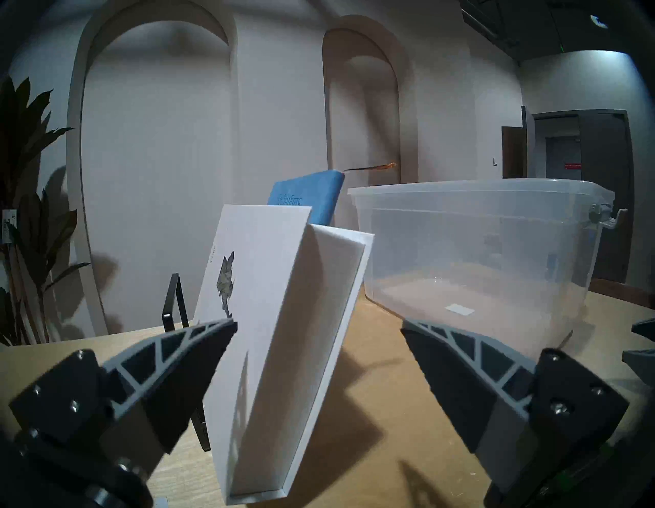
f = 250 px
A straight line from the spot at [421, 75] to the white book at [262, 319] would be 224.4 centimetres long.
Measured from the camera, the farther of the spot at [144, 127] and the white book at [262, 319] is the spot at [144, 127].
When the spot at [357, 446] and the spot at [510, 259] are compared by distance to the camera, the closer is the spot at [357, 446].
